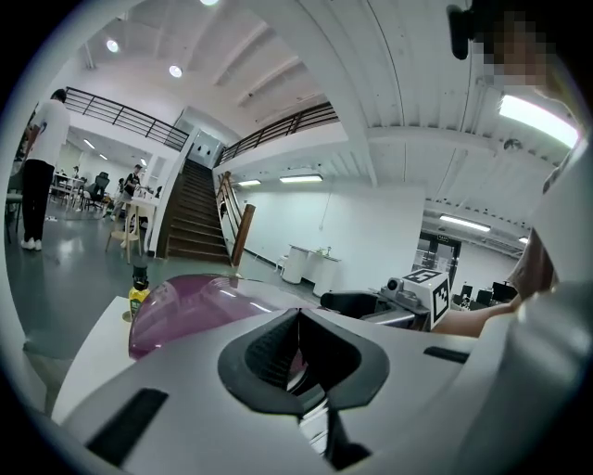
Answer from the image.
* **measured depth of the point at (x=419, y=176):** 1.94 metres
* **the point at (x=415, y=279) or the point at (x=332, y=174) nearer camera:** The point at (x=415, y=279)
* **farther from lens, the point at (x=328, y=147) or the point at (x=382, y=235):** The point at (x=382, y=235)
* **deeper of the point at (x=346, y=232) and the point at (x=390, y=257):** The point at (x=346, y=232)
